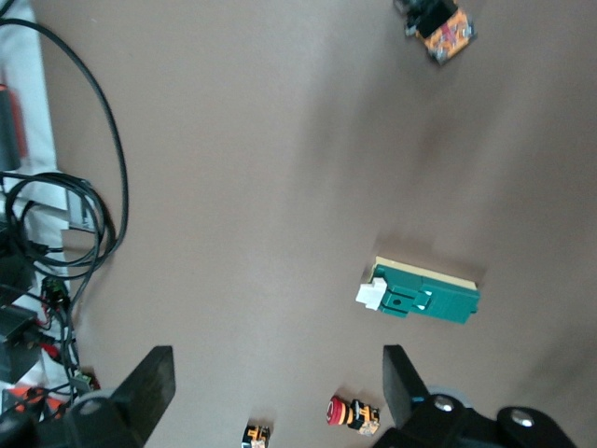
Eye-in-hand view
- the switch seen at (419, 297) → the spot at pixel (97, 33) length: 43 cm
- viewer distance to the switch seen at (419, 297): 40 cm
- the spot at pixel (26, 189) → the spot at pixel (170, 281) length: 21 cm
